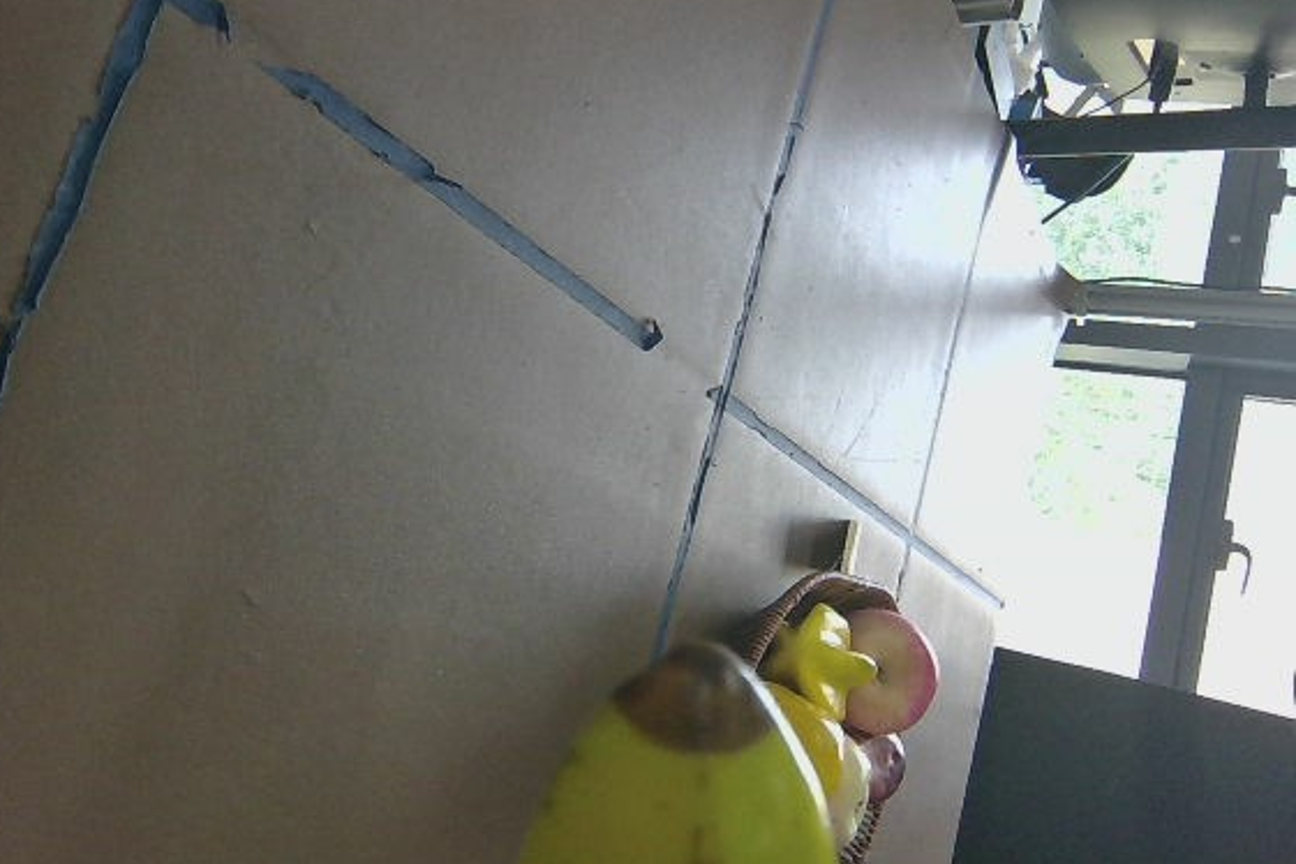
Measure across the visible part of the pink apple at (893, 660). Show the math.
True size ≈ 8.0 cm
Edge pixels: (890, 734), (895, 614)
Size in pixels = √((895 − 890)² + (734 − 614)²) = 120 px
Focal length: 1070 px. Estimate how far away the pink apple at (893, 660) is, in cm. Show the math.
Distance = focal length × true size / size in pixels = 1070 × 8.0 / 120 = 71.3 cm
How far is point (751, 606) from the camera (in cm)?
68.8
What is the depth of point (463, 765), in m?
0.465
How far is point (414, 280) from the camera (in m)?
0.404
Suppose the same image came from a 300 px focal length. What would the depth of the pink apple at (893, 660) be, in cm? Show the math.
Distance = focal length × true size / size in pixels = 300 × 8.0 / 120 = 20.0 cm
